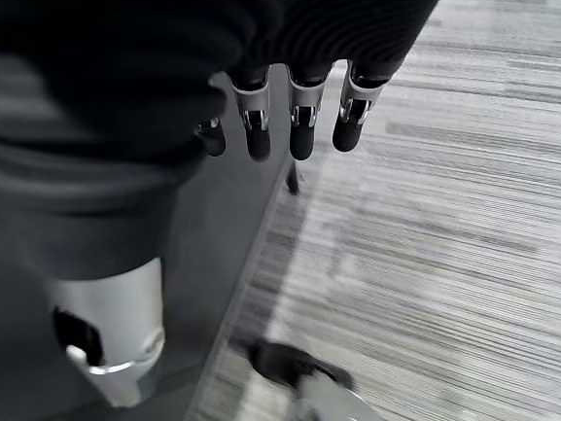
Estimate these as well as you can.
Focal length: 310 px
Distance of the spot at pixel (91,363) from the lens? around 8.2 cm
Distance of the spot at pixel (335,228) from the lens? around 64.4 cm
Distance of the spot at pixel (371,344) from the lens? around 55.4 cm
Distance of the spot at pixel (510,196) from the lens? around 59.6 cm
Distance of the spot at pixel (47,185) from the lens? around 5.4 cm
